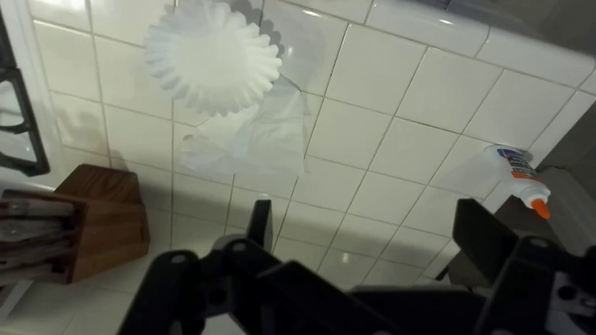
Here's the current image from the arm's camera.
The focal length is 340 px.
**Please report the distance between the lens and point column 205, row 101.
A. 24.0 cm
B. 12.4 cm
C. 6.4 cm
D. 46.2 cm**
D

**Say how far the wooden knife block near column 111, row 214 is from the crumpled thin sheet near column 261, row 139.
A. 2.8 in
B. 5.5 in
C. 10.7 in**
C

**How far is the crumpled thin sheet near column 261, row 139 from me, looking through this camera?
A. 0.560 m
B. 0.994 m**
A

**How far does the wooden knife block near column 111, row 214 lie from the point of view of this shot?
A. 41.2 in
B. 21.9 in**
B

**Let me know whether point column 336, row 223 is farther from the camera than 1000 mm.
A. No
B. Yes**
A

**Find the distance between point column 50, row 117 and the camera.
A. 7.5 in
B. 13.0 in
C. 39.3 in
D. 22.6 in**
D

